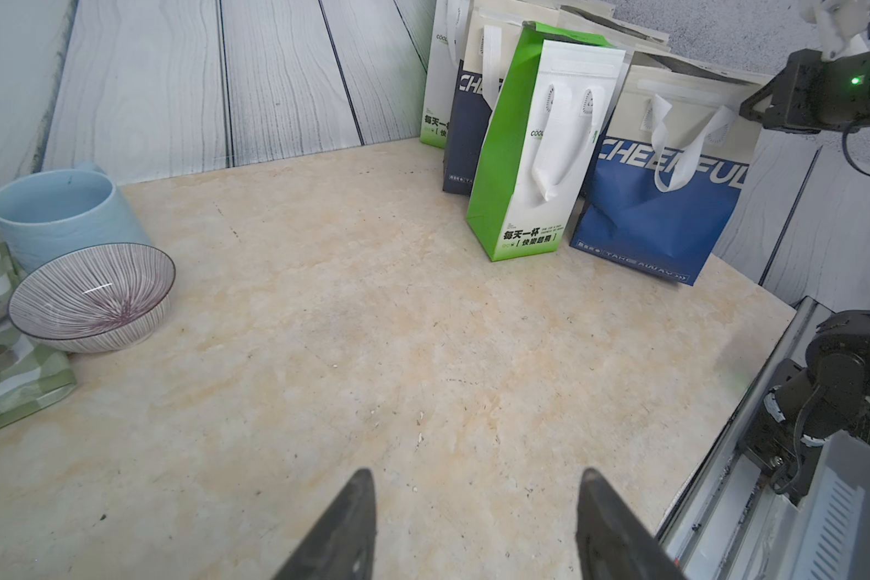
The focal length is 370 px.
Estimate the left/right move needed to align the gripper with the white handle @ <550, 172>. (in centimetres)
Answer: To line the gripper up with the white handle @ <550, 172>, it needs to move 11.3cm right.
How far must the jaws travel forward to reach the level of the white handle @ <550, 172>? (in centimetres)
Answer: Moving straight along its axis, the tool tip reaches the level of the white handle @ <550, 172> after 41.8cm.
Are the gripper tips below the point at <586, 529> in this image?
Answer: No.
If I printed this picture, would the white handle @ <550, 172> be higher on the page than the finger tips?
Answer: Yes.
